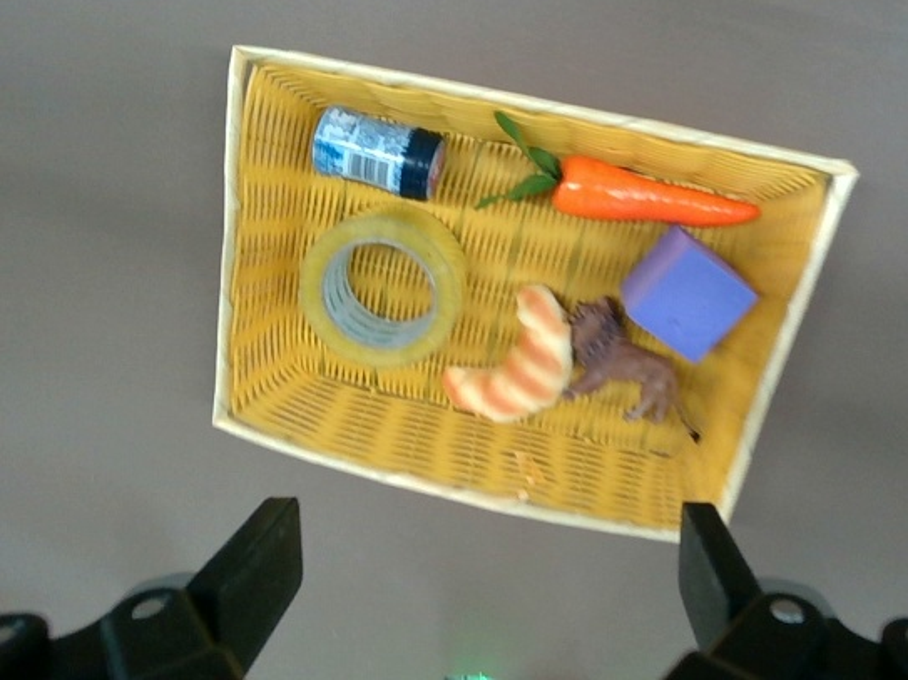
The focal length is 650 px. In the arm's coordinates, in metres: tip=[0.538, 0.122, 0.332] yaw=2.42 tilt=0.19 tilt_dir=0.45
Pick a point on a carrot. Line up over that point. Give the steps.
Carrot: at (586, 186)
Going straight down, the gripper lands at: (552, 236)
Error right in the image ≈ 0.024 m
Error up in the image ≈ 0.042 m
Image right, in the arm's axes = (cos(yaw), sin(yaw)) = (cos(2.42), sin(2.42)) = (-0.751, 0.661)
Image up, in the arm's axes = (-sin(yaw), cos(yaw)) = (-0.661, -0.751)
Move = error right × image right + error up × image up = 0.024 × (-0.751, 0.661) + 0.042 × (-0.661, -0.751) = (-0.046, -0.016) m
Target = tip + move = (0.538, 0.122) + (-0.046, -0.016) = (0.492, 0.106) m
Distance to move = √((-0.046)² + (-0.016)²) = 0.049 m
Lined up already (within 0.02 m)? 0.049 ≥ 0.02, so no
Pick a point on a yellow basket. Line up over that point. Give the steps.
Yellow basket: at (577, 466)
Going straight down, the gripper lands at: (552, 236)
Error right in the image ≈ 0.021 m
Error up in the image ≈ -0.177 m
Image right, in the arm's axes = (cos(yaw), sin(yaw)) = (cos(2.42), sin(2.42)) = (-0.751, 0.661)
Image up, in the arm's axes = (-sin(yaw), cos(yaw)) = (-0.661, -0.751)
Move = error right × image right + error up × image up = 0.021 × (-0.751, 0.661) + (-0.177) × (-0.661, -0.751) = (0.101, 0.147) m
Target = tip + move = (0.538, 0.122) + (0.101, 0.147) = (0.639, 0.269) m
Distance to move = √(0.101² + 0.147²) = 0.178 m
Lined up already (within 0.02 m)? 0.178 ≥ 0.02, so no
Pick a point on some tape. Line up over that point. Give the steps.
Tape: at (355, 333)
Going straight down, the gripper lands at: (552, 236)
Error right in the image ≈ -0.141 m
Error up in the image ≈ -0.064 m
Image right, in the arm's axes = (cos(yaw), sin(yaw)) = (cos(2.42), sin(2.42)) = (-0.751, 0.661)
Image up, in the arm's axes = (-sin(yaw), cos(yaw)) = (-0.661, -0.751)
Move = error right × image right + error up × image up = -0.141 × (-0.751, 0.661) + (-0.064) × (-0.661, -0.751) = (0.148, -0.045) m
Target = tip + move = (0.538, 0.122) + (0.148, -0.045) = (0.686, 0.077) m
Distance to move = √(0.148² + (-0.045)²) = 0.155 m
Lined up already (within 0.02 m)? 0.155 ≥ 0.02, so no
